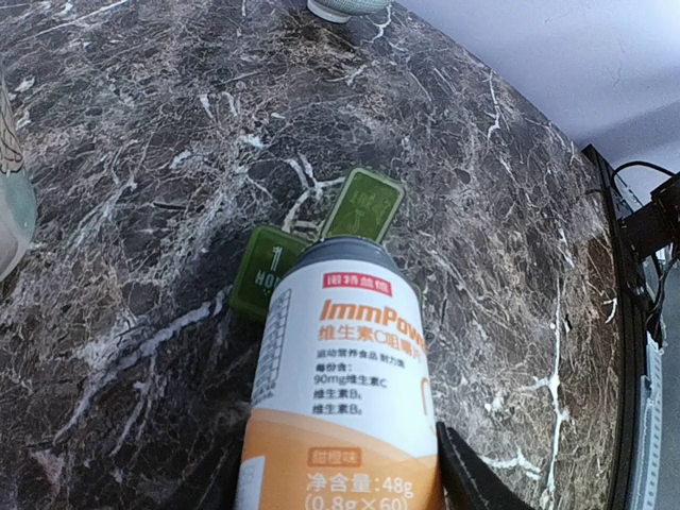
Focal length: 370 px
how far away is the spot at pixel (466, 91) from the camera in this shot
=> Around 0.361 m.
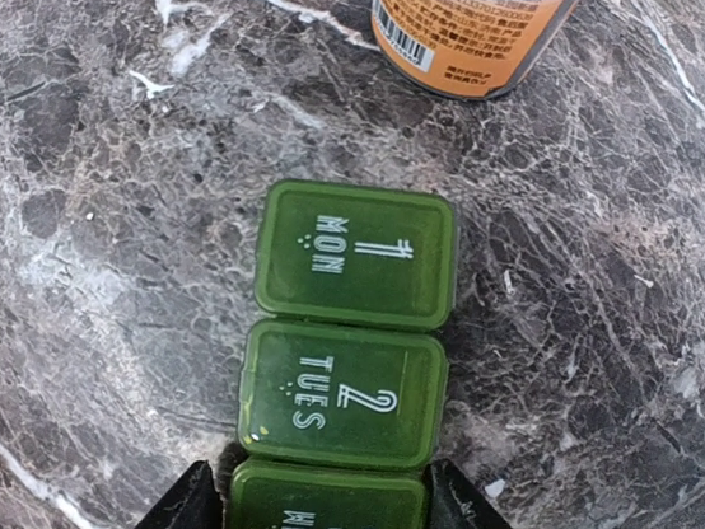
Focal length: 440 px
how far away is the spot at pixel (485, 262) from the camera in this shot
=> Around 0.114 m.
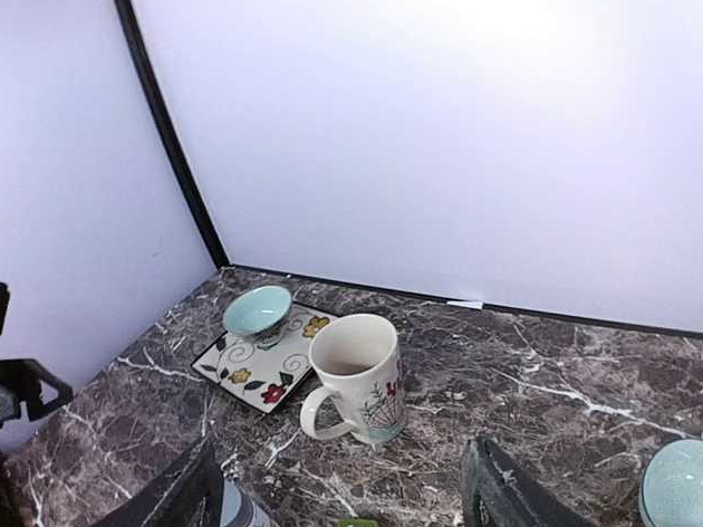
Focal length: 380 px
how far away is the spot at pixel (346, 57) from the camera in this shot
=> Around 0.503 m.
